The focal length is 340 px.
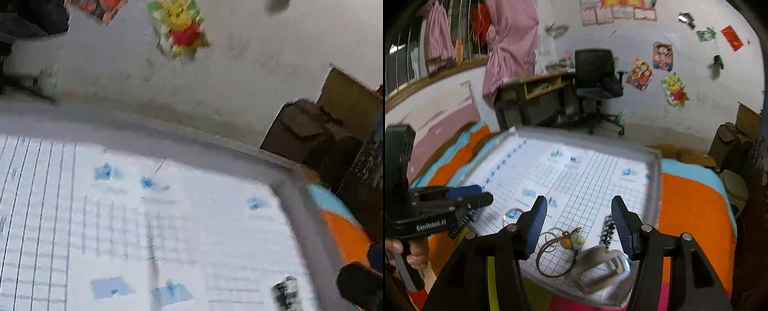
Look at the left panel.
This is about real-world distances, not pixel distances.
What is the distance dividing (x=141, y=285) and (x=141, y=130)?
0.14 m

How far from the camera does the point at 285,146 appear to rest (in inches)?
52.99

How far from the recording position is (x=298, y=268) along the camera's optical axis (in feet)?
0.92

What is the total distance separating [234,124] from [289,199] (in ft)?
6.88

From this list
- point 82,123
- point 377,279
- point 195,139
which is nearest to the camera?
point 377,279

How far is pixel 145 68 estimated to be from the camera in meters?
2.01

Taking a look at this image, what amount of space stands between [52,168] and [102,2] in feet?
5.80

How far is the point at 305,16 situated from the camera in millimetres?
2106

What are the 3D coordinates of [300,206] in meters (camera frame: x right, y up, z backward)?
(0.111, -0.046, -0.325)

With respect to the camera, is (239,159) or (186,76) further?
(186,76)

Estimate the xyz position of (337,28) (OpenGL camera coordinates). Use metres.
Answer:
(1.113, 0.980, -2.206)

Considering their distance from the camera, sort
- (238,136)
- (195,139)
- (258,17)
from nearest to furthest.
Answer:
(195,139) < (258,17) < (238,136)

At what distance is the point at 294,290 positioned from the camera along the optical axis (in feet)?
0.84

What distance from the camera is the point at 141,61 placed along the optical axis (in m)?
1.99

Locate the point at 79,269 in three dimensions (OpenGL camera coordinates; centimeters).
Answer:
(-6.7, -6.8, -18.6)

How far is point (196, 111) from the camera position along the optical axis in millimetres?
2271

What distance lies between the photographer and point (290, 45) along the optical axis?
86.29 inches

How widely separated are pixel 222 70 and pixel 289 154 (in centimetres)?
101.6

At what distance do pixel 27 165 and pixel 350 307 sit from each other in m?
0.28

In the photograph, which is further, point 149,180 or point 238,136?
point 238,136

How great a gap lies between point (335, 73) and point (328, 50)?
0.95 m

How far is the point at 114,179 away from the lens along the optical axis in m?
0.26
